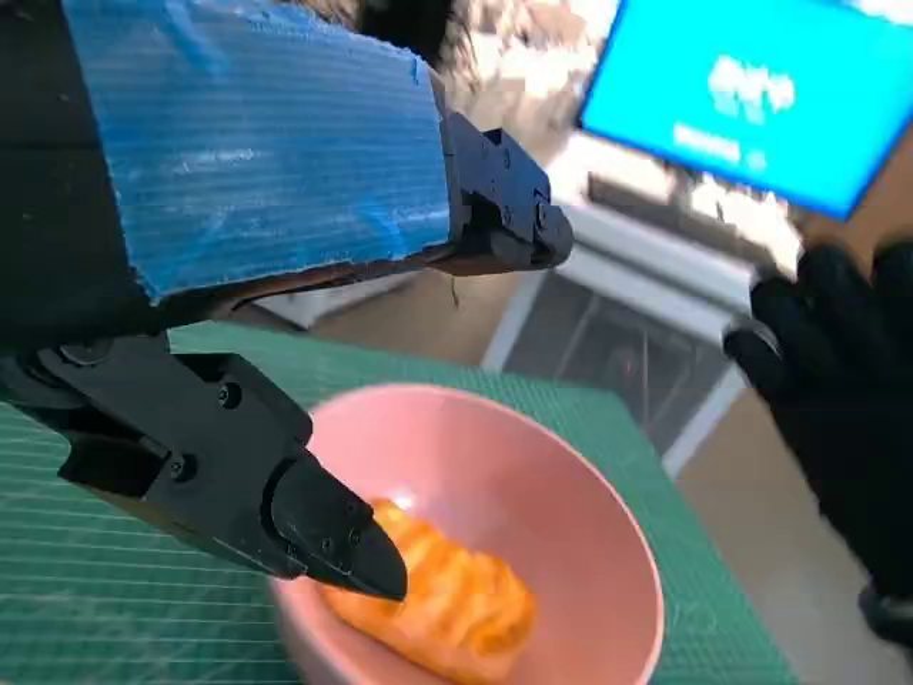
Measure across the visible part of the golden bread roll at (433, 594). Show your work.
Actual span ≈ 5.9 cm
Edges: (402, 654), (459, 547)
Apparent span = √((459 − 402)² + (654 − 547)²) = 121 px
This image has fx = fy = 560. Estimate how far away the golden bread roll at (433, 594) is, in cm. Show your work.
Distance from the camera = focal length × actual span / apparent span = 560 × 5.9 / 121 = 27.3 cm
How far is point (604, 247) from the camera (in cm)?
113.1
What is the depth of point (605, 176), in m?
1.339
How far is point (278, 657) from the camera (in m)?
0.276
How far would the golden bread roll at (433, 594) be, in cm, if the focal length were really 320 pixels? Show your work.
Distance from the camera = focal length × actual span / apparent span = 320 × 5.9 / 121 = 15.6 cm
